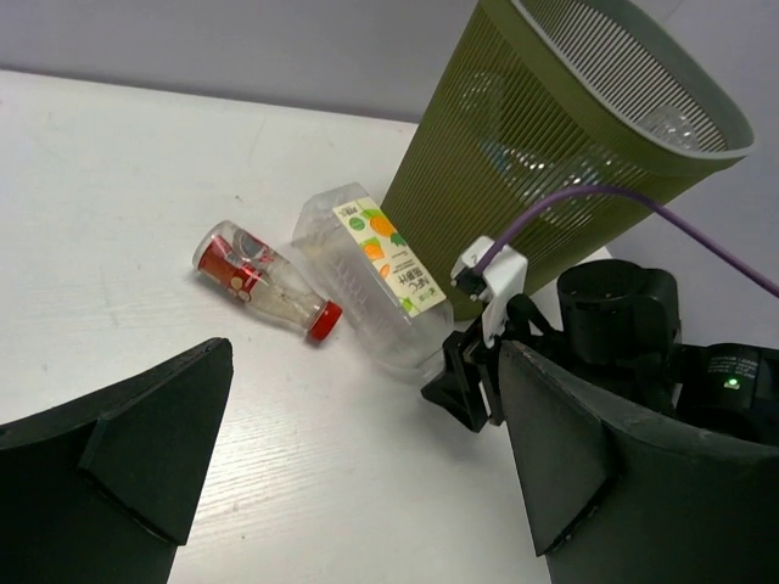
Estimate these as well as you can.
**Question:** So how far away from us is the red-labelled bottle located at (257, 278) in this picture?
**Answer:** 45.0 centimeters

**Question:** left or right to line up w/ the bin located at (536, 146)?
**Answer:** right

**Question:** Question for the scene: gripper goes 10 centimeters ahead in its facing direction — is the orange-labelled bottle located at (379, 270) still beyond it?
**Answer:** yes

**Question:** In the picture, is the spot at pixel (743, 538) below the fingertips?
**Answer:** yes

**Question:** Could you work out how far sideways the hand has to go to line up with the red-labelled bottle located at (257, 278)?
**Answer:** left by 11.2 centimeters

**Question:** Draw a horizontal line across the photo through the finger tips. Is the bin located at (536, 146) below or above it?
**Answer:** above

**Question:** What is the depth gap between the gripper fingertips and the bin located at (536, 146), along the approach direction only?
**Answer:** 25.9 centimeters

